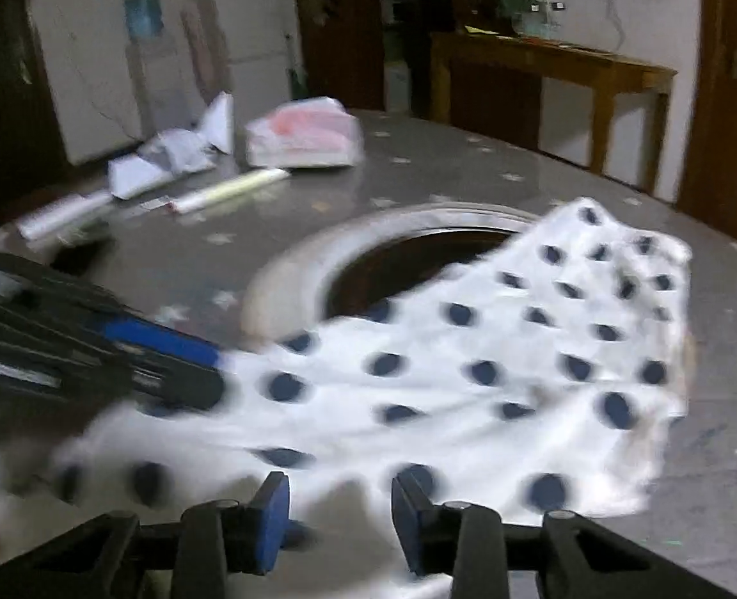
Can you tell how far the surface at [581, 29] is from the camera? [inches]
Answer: Approximately 74.0 in.
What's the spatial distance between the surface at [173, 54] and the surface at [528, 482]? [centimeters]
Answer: Approximately 377.4 cm.
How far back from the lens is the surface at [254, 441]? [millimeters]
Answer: Approximately 204 mm.
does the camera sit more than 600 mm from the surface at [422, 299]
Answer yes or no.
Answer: No.
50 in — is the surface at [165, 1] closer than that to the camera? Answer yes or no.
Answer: No.
